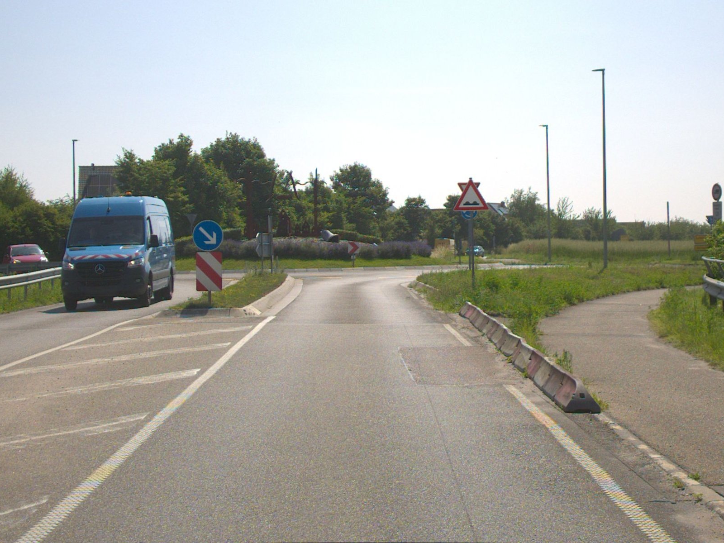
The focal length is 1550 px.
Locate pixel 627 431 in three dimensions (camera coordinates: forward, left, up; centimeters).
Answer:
(1209, -207, -124)

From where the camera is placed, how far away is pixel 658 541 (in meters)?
7.86

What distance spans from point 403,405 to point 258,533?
19.8 ft

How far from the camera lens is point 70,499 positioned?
9007mm

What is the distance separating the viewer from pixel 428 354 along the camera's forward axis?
19.7 m

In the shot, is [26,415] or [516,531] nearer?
[516,531]

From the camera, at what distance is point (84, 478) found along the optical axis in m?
9.85

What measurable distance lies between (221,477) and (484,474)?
169 cm

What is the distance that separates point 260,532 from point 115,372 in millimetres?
9459

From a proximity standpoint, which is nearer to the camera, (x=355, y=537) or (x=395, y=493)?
(x=355, y=537)

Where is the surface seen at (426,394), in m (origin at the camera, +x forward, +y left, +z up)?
(15.05, -0.63, -1.19)

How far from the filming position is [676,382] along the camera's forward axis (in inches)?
648

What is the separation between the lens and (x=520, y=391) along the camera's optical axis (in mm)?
15247

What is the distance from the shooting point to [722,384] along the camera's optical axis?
16421 millimetres

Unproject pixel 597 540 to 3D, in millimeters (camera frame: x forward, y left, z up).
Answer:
(7801, -1186, -1344)

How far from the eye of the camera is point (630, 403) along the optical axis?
560 inches

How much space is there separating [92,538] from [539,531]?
7.60 ft

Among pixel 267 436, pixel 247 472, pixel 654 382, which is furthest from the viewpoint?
pixel 654 382

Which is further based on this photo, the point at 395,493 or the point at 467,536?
the point at 395,493

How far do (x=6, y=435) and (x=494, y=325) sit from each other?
46.3 feet

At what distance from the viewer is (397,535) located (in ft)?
26.1

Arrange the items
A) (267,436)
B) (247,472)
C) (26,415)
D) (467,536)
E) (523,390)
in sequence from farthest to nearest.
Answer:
(523,390)
(26,415)
(267,436)
(247,472)
(467,536)

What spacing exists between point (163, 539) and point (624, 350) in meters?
13.9
